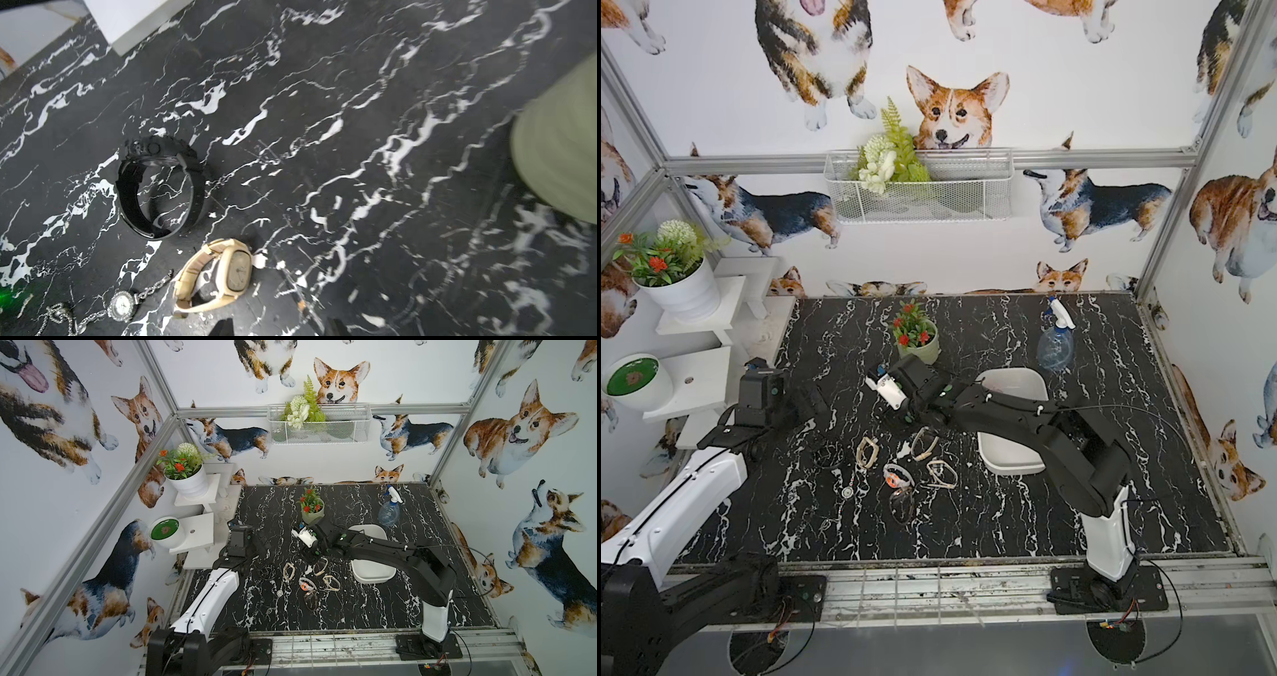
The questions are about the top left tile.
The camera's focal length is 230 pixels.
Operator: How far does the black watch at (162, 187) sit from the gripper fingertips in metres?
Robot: 0.187
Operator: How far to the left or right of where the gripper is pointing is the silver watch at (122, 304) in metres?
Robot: left 0.142
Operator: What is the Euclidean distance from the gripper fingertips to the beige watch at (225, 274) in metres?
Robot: 0.076
